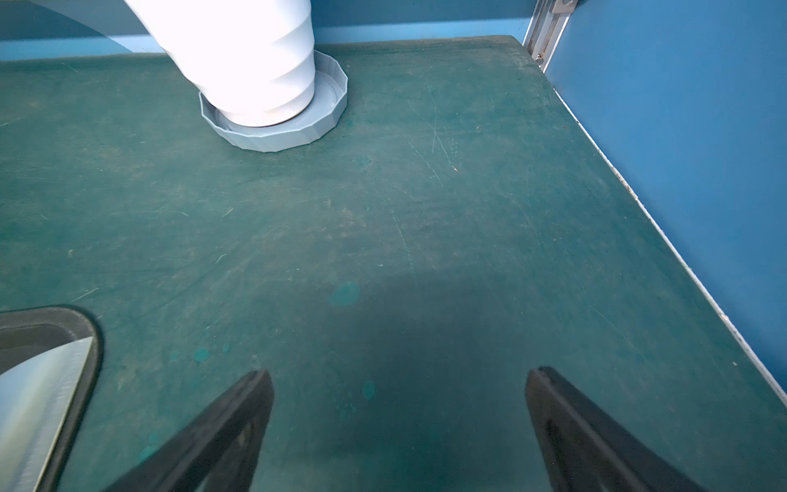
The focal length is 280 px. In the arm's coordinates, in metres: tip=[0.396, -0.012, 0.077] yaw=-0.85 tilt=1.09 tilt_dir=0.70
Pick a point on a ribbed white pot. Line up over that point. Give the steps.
Ribbed white pot: pixel (256, 63)
Where the gripper would land: (396, 420)
Error right in the image ≈ -0.106 m
Error up in the image ≈ 0.202 m
Image right, in the arm's axes = (cos(yaw), sin(yaw)) = (cos(-0.85), sin(-0.85)) = (0.660, -0.751)
Image up, in the arm's axes = (-sin(yaw), cos(yaw)) = (0.751, 0.660)
Move = error right * image right + error up * image up = -0.106 * (0.660, -0.751) + 0.202 * (0.751, 0.660) = (0.082, 0.213) m
Target = tip + move = (0.396, -0.012) + (0.082, 0.213) = (0.478, 0.201) m
Distance to move = sqrt(0.082^2 + 0.213^2) = 0.228 m
Lined up to begin with (within 0.02 m)? 0.228 >= 0.02, so no
